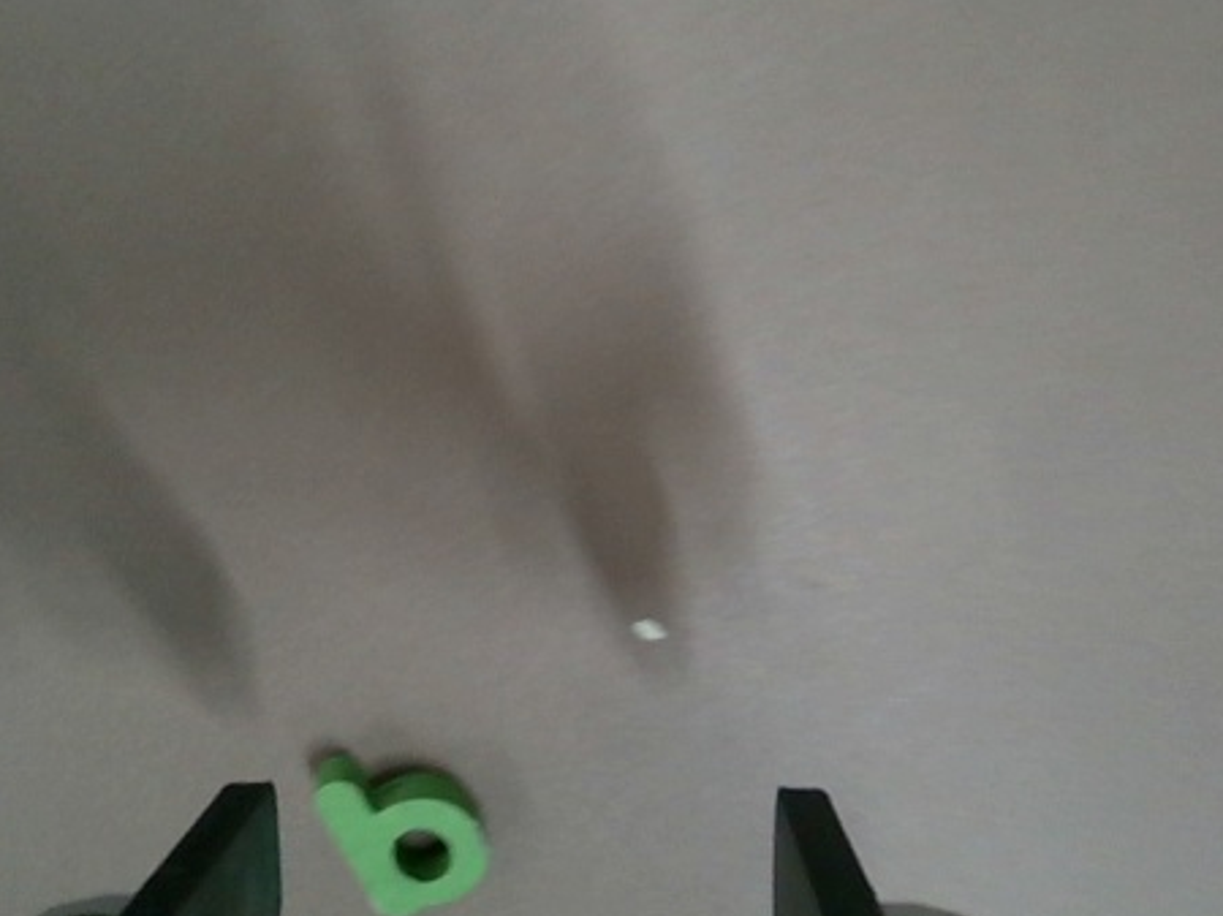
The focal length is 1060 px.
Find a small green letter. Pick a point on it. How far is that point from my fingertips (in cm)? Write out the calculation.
Where the fingertips would meet: at (524, 866), depth ≈ 16.4 cm
Small green letter: at (409, 835), depth ≈ 19.3 cm
Forward = object depth − fingertip depth = 19.3 − 16.4 = 2.9 cm
Right of the fingertips ≈ -2.3 cm
Down from the fingertips ≈ 0.5 cm
Total distance = √(forward² + right² + down²) = √(2.9² + (-2.3)² + 0.5²) = 3.7 cm
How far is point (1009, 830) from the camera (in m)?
0.208
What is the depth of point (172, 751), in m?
0.183
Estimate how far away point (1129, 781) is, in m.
0.207
